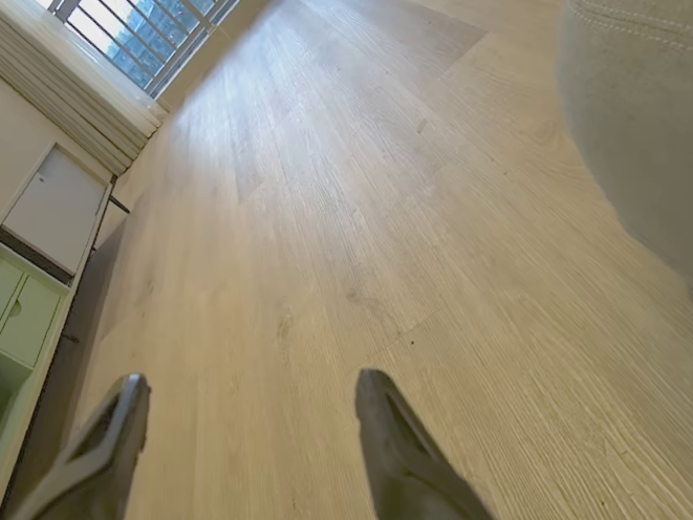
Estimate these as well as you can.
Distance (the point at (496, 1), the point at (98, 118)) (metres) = 2.85
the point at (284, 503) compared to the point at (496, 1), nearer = point at (284, 503)
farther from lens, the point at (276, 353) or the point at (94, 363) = point at (94, 363)
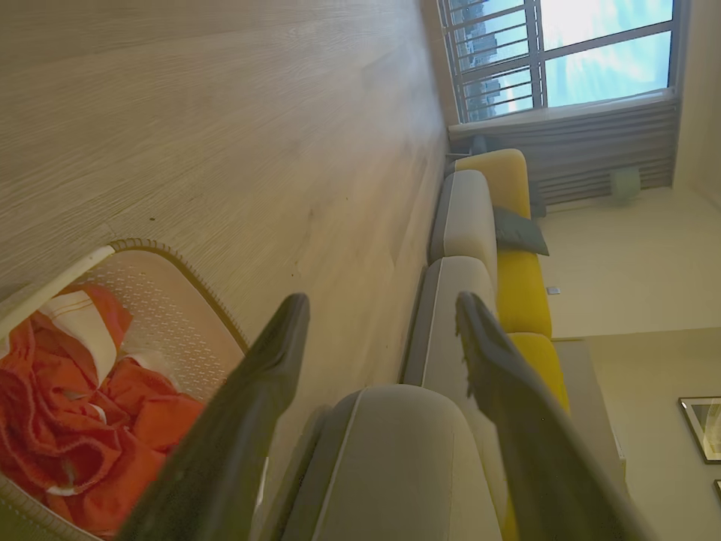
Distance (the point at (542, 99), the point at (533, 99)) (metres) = 0.09
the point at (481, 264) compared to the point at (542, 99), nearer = point at (481, 264)
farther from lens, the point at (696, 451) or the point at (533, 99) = point at (533, 99)
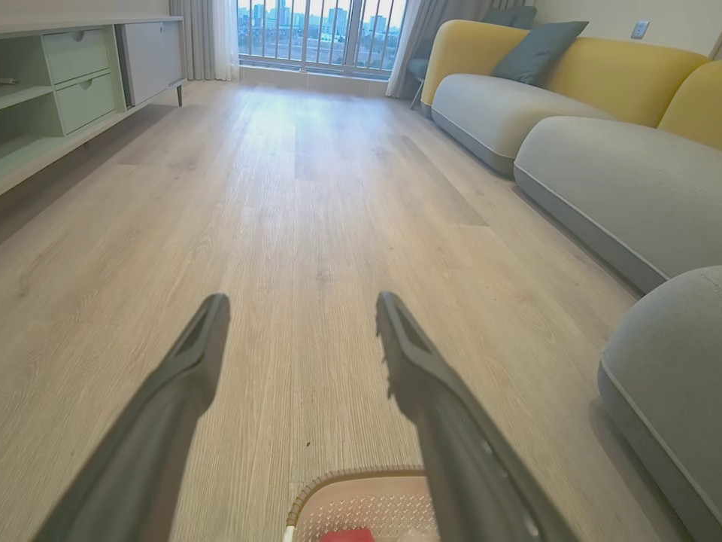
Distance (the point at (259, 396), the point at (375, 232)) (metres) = 0.73
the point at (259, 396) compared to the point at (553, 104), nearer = point at (259, 396)
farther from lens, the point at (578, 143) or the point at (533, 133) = point at (533, 133)
